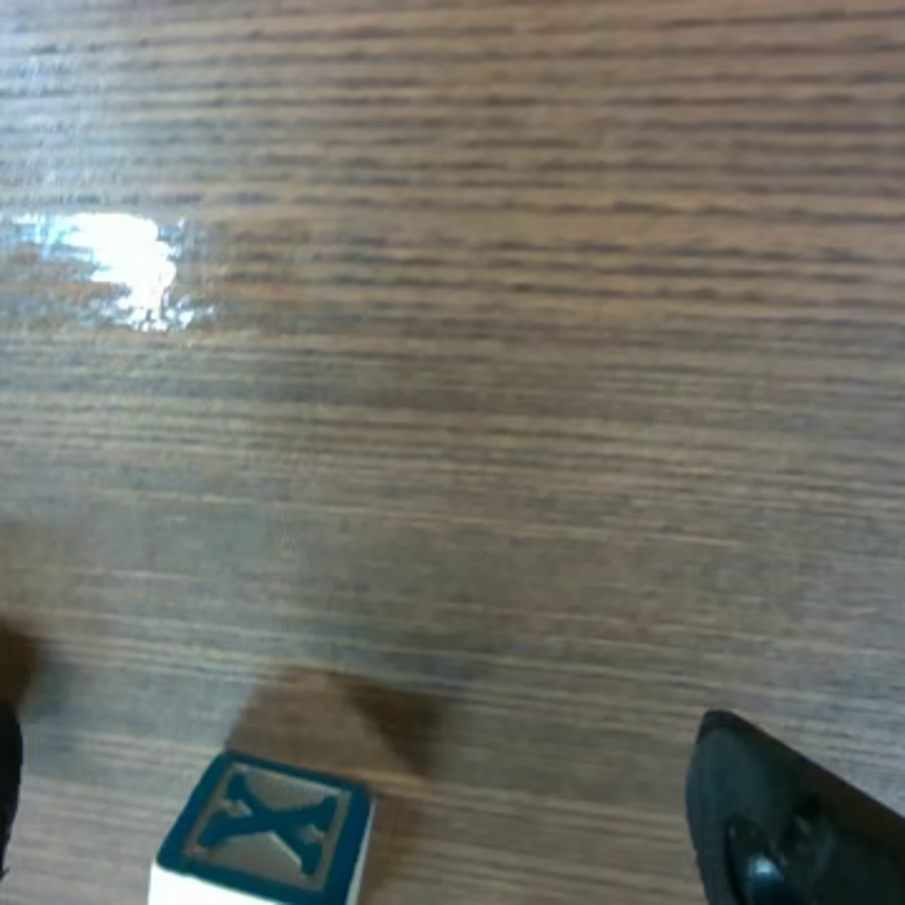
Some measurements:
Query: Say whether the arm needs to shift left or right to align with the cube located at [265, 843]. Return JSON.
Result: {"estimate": "left"}
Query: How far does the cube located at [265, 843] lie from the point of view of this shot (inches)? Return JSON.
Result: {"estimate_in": 5.0}
